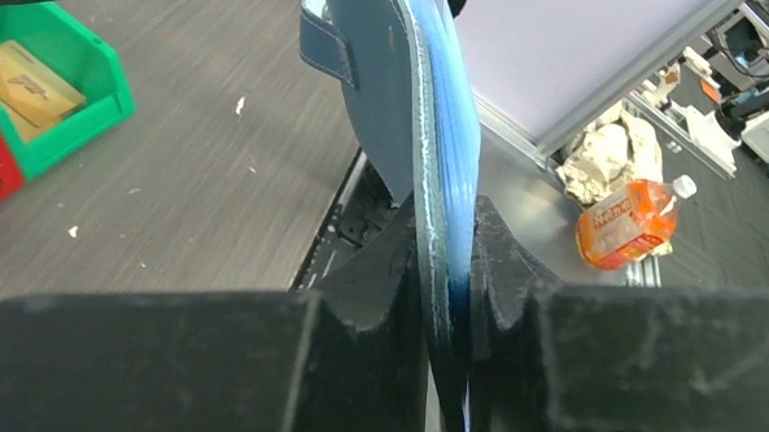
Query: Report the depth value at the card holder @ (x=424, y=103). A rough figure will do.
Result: 11 centimetres.
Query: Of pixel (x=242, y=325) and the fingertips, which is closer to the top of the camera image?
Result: The fingertips.
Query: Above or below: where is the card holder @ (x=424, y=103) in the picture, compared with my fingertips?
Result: Above.
